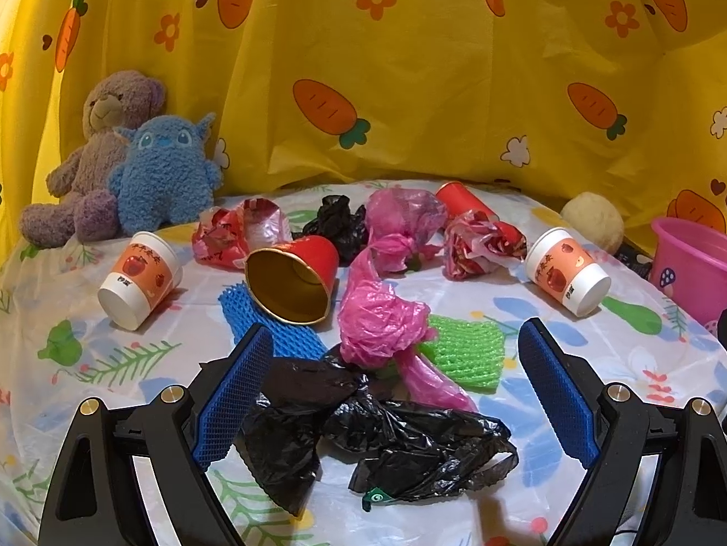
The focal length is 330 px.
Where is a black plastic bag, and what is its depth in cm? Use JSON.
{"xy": [334, 220], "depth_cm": 35.7}
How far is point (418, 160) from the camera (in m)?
0.607
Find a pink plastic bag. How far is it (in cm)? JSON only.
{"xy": [404, 220], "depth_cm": 36.4}
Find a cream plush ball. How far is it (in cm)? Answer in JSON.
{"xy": [590, 212], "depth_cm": 55.5}
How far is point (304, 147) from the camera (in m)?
0.582
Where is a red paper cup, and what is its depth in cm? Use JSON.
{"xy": [292, 277], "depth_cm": 32.0}
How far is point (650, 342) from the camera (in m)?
0.257
